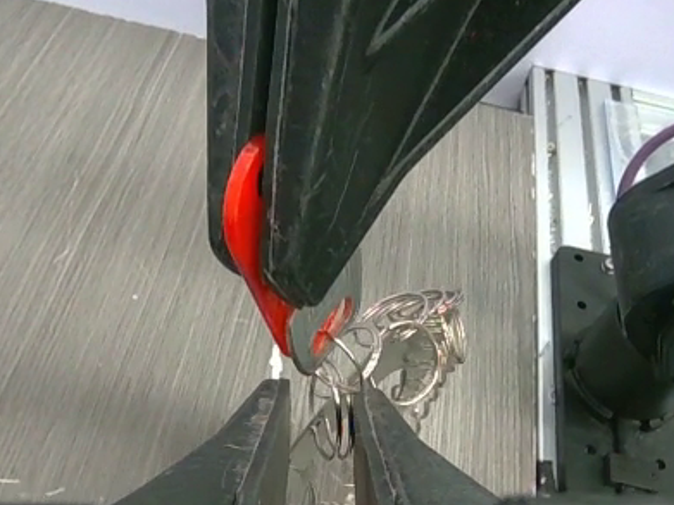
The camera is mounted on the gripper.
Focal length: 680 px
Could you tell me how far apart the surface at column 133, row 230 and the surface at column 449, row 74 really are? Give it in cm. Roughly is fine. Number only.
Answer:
34
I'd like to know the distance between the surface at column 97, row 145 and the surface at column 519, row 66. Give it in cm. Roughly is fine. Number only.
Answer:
36
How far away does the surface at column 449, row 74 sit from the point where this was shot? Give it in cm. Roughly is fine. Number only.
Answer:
12
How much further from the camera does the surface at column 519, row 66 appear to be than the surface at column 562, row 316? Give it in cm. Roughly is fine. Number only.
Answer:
19
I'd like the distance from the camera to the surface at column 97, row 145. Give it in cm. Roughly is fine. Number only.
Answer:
47
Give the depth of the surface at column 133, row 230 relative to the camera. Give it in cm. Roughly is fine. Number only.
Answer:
42
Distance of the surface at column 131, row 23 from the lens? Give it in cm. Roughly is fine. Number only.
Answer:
56
